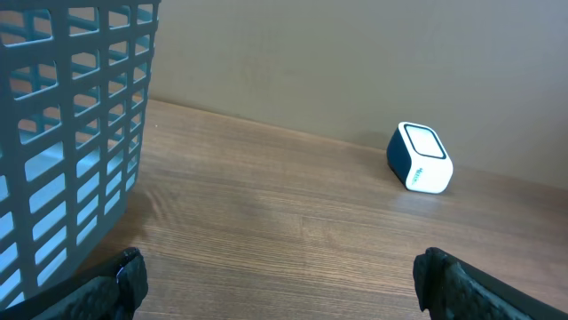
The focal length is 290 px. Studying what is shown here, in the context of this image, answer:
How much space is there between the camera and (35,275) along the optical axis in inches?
7.29

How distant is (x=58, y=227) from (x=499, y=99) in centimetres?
76.0

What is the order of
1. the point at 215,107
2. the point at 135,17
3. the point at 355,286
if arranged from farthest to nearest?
the point at 215,107 > the point at 355,286 > the point at 135,17

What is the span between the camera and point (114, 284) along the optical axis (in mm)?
79

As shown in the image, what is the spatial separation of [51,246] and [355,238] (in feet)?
1.019

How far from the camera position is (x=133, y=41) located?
0.205m

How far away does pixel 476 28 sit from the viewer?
0.532 m

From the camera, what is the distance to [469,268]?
0.250ft

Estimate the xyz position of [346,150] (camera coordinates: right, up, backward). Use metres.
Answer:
(0.127, 0.021, -0.598)

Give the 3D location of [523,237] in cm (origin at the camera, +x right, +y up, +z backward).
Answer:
(40.0, -12.9, -47.9)

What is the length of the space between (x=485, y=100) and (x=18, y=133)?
73.8cm

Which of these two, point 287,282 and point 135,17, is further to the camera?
point 287,282

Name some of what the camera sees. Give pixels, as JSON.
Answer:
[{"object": "large grey mesh basket", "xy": [72, 133]}]

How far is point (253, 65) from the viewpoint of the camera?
55.5 cm

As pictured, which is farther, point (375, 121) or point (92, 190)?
point (375, 121)

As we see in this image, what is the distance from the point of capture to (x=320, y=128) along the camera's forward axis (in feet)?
2.068

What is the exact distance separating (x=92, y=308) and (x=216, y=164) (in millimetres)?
374

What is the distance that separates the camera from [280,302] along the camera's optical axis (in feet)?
0.884
